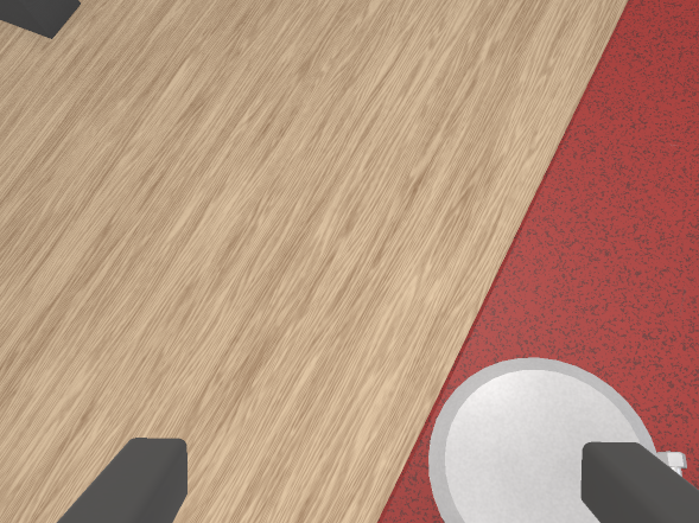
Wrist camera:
What's the image-vertical offset of the surface at [646, 133] from the gripper's line in the wrist camera? Report lengths in cm. Reply in plain English.
Estimate: 9.3 centimetres up.
What movement along the gripper's own three axes takes its tips to the surface at [464, 390]? Report lengths in cm. Reply in plain English.
2.2 centimetres right, 0.9 centimetres up and 2.7 centimetres forward in the gripper frame.
To get the tool pointing straight at the surface at [684, 177], which way do I go and by how much? Report lengths in cm. Reply in plain English.
You'd go 16.2 centimetres right and 7.0 centimetres up.
Measured only along the gripper's pointing direction, how far away from the fingertips is the can seen at [523, 445]? Report lengths in cm. Reply in plain English.
I'd say 1.7 centimetres.
Measured only along the gripper's pointing direction, how far away from the fingertips is the surface at [684, 177]? Report lengths in cm. Reply in plain English.
The surface at [684, 177] is 18.3 centimetres ahead.
Forward gap along the tool axis between gripper tips and the surface at [646, 133]? Report lengths in cm. Reply in plain English.
That'd be 19.8 centimetres.
Where is the can seen at [523, 445] left-right relative to the gripper fingers, and how far? Report lengths in cm. Reply in plain English.
3.5 centimetres right, roughly.
The surface at [646, 133] is to the right of the end effector, true? Return a boolean.
True
